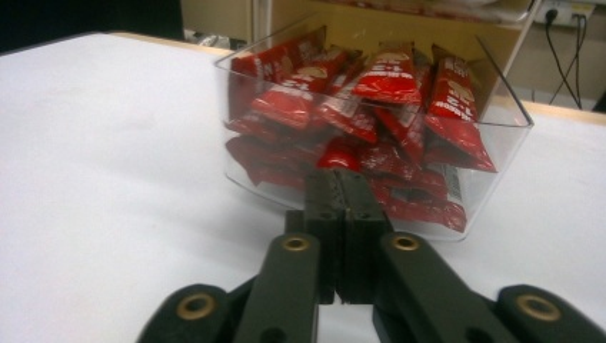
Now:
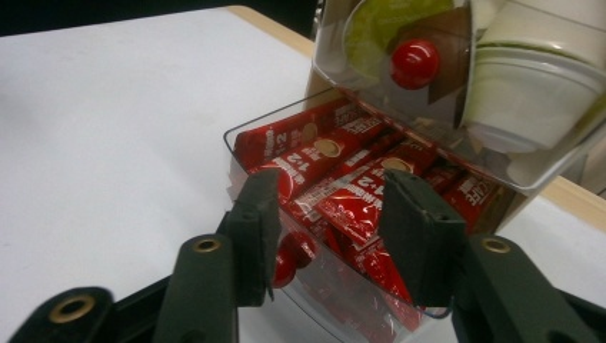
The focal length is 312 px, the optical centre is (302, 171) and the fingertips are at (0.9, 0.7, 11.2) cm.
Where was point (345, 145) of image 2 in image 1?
[326, 68]
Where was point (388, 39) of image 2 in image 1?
out of view
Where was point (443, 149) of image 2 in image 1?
[430, 10]
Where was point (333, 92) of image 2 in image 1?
[299, 26]
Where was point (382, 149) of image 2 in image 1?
[358, 67]
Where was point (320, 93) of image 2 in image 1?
[287, 27]
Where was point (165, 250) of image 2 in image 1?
[171, 255]
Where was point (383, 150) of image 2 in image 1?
[358, 69]
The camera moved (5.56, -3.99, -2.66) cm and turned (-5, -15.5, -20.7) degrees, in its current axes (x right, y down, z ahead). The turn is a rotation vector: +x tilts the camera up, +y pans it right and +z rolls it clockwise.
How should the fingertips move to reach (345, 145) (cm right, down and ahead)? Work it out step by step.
Match in image 1: (326, 68)
Lens distortion: small
With the camera's turn undone = (326, 68) rotated by (5, 15.5, 20.7) degrees = (461, 61)
Disparity in x = 461 - 345 = 116 px
Pixels from centre = 461 - 302 = 159 px
Depth = (focal length * move right - pixels from centre * move ahead) / disparity = (312 * 5.56 - 159 * (-2.66)) / 116 = (1734.72 - (-422.94)) / 116 = 2157.66 / 116 = 18.6 cm
Right of the camera = (x - centre x) * depth / focal length = (345 - 302) * 18.6 / 312 = 2.6 cm
Down from the camera = (y - centre y) * depth / focal length = (145 - 171) * 18.6 / 312 = -1.6 cm
Offset = (right, down, depth) - fingertips = (2.6, -1.6, 18.6) - (0.9, 0.7, 11.2) = (1.7, -2.3, 7.4) cm
Would the fingertips close on that exact spot? no
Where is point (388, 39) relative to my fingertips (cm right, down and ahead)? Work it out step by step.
Match in image 1: out of view, so can't triangulate
Depth ≈ 13.5 cm
Right of the camera = (x - centre x) * depth / focal length = (388 - 302) * 13.5 / 312 = 3.7 cm
Down from the camera = (y - centre y) * depth / focal length = (39 - 171) * 13.5 / 312 = -5.7 cm
Offset = (right, down, depth) - fingertips = (3.7, -5.7, 13.5) - (0.9, 0.7, 11.2) = (2.8, -6.4, 2.3) cm
Would the fingertips close on that exact spot? no
